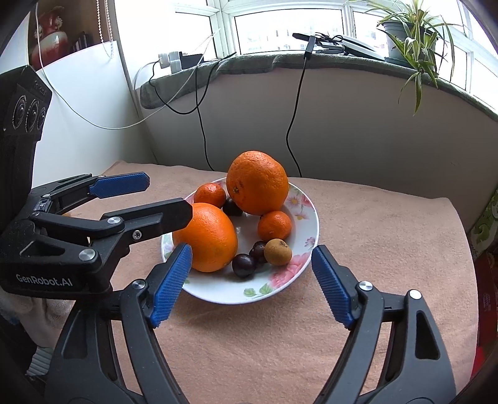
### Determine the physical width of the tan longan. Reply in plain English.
Measured across, the tan longan comes to 2.7 cm.

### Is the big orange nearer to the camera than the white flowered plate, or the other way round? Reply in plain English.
The nearer to the camera, of the white flowered plate and the big orange, is the white flowered plate.

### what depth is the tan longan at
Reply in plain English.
In camera coordinates, the tan longan has a depth of 17.0 cm.

